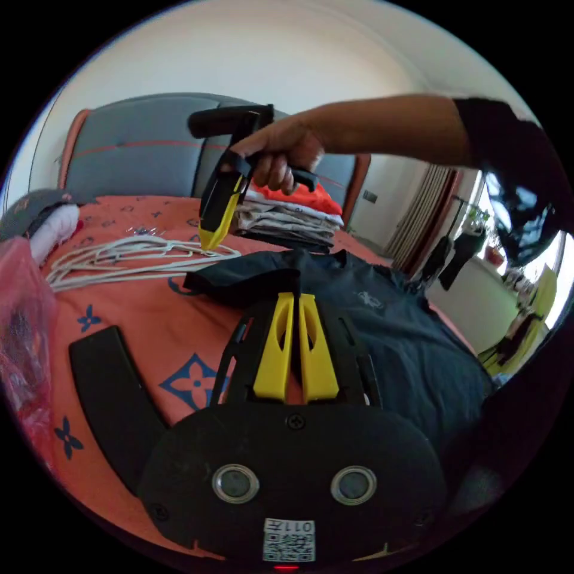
I want to know how far the black short-sleeve shirt at (382, 323) is from the orange patterned bedspread at (149, 323). About 59.4 cm
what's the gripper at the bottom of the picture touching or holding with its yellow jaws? it looks like the yellow jaws are gripping the edge of some black fabric.
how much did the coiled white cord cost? i can't tell what it cost from a photo.
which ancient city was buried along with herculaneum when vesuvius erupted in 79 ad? it was pompeii.
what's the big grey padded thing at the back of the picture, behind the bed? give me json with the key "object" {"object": "headboard"}
